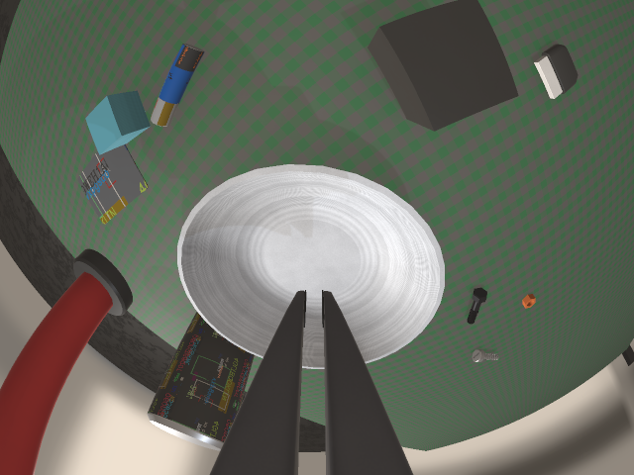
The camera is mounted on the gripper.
Of the two, the can located at (201,387) and the plug located at (549,78), which is closest to the camera? Reply in plain English.
The plug is the nearer one.

How far into the scene is point (568,187), counting from the camera? Roughly is fine. Reply in plain English.
I'd estimate 12 cm.

The card located at (112,182): less than 10 cm from camera?
No.

Roughly how far is the can located at (201,387) from the bowl located at (313,251) in the actual scene? Roughly is fine. Reply in plain English.
It's about 12 cm.

how far away is the battery located at (175,84) from the camera in this shot
Roughly is fine. Reply in plain English.
I'd estimate 11 cm.

